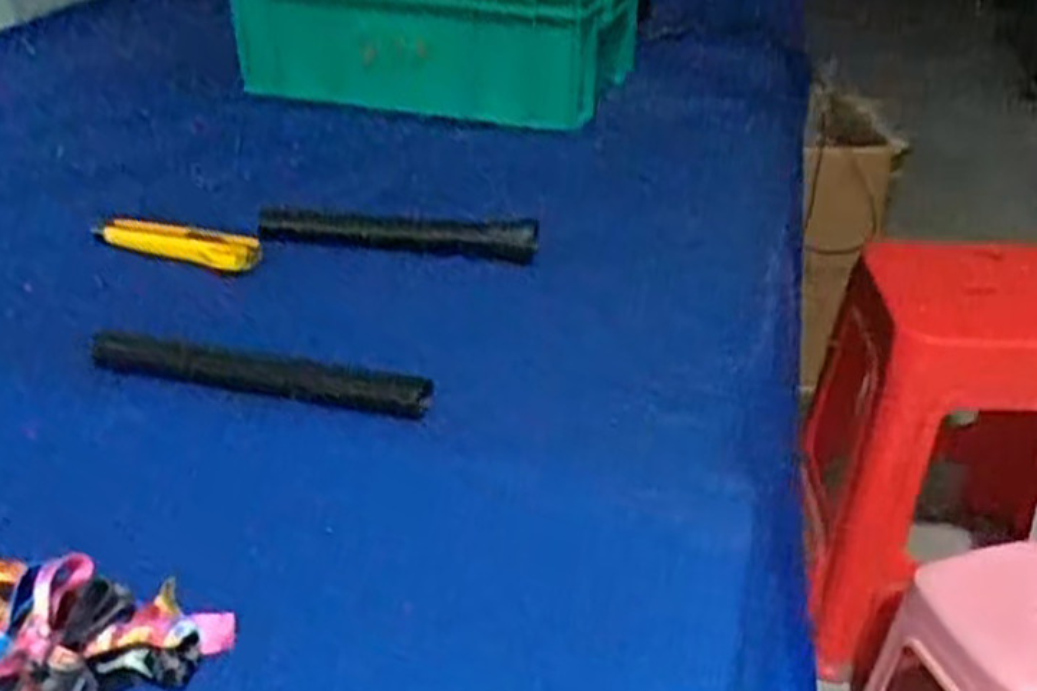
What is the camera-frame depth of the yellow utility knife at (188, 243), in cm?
87.7
